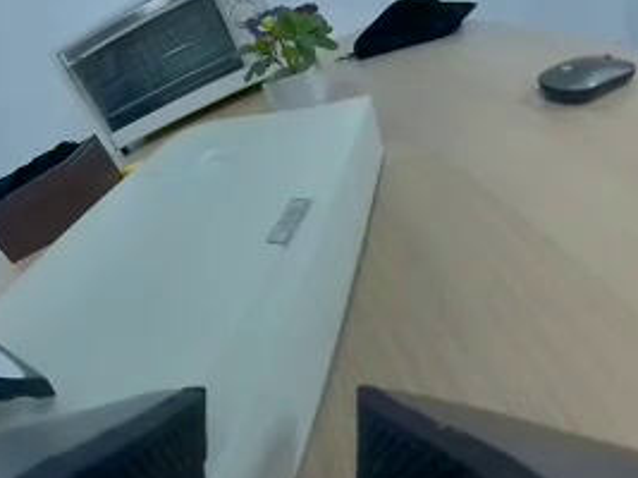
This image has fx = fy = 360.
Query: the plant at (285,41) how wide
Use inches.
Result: 3.9 in
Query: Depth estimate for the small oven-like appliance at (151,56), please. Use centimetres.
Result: 65.3 cm
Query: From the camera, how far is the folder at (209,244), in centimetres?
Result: 17.2 cm
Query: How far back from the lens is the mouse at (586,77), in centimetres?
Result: 24.7 cm
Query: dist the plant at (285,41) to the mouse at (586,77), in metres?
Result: 0.313 m
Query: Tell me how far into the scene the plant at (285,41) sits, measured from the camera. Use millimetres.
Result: 396 mm
